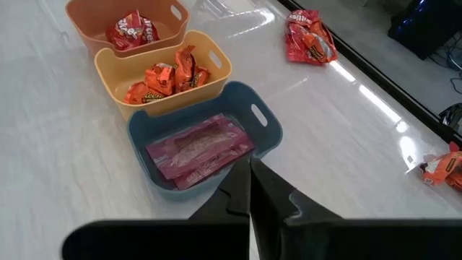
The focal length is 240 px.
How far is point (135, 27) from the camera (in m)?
0.345
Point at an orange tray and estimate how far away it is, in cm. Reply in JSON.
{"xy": [94, 14], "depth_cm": 34.9}
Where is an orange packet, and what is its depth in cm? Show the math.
Location: (159, 75)
Edge pixels: (144, 79), (174, 79)
Apparent size = 174 - 144 = 30 px
Real size ~ 3.9 cm
Distance from the camera = focal length * real size / apparent size = 240 * 3.9 / 30 = 31.2 cm
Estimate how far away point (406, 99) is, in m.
0.430
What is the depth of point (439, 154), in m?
0.385
